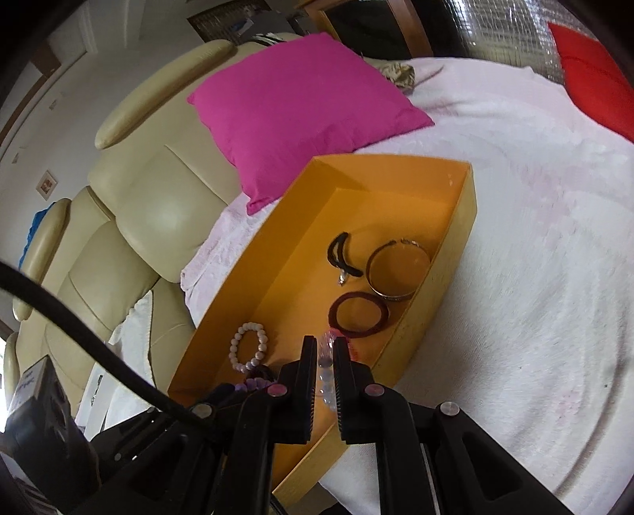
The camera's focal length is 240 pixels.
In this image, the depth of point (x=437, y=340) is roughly 17.4 cm.
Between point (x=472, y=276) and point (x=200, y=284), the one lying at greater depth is point (x=200, y=284).
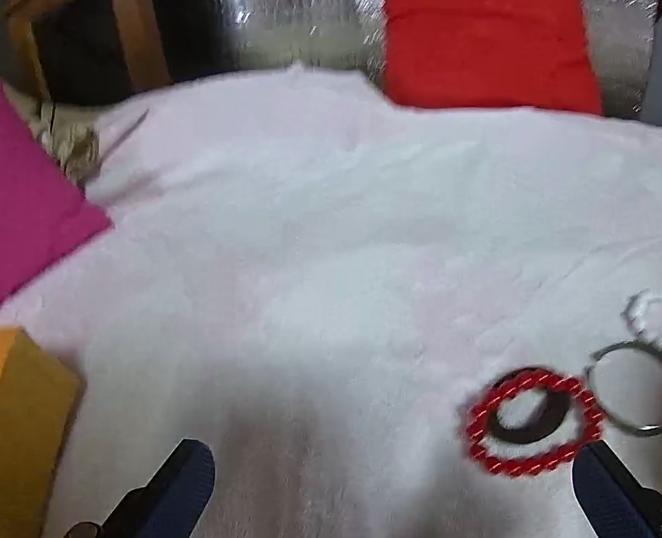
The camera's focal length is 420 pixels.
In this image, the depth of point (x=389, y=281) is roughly 27.5 cm.
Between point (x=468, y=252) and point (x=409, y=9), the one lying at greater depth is point (x=409, y=9).
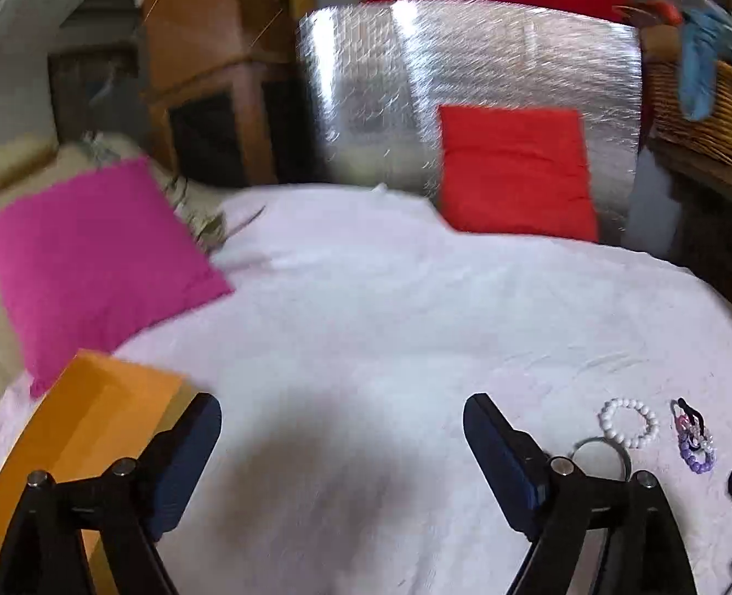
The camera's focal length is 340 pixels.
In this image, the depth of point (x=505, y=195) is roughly 71.8 cm.
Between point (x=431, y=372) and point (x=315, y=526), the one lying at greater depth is point (x=431, y=372).
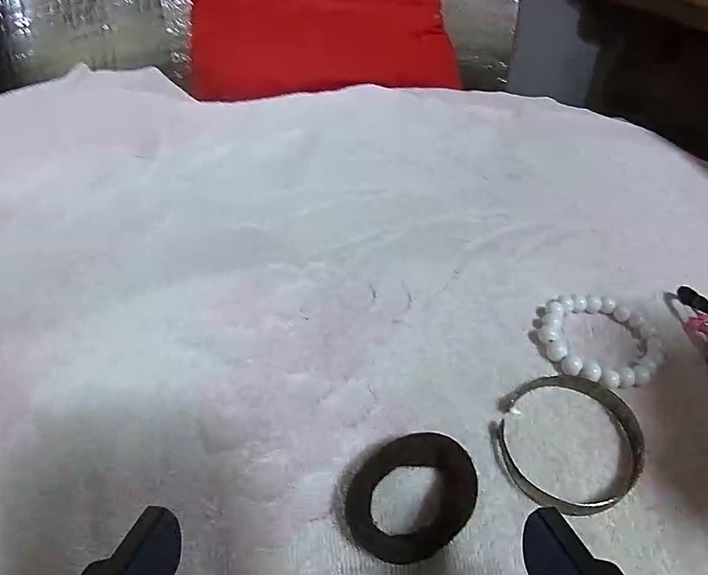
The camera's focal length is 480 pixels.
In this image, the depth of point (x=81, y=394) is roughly 18.7 cm.
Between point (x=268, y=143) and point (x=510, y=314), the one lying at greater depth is point (x=268, y=143).
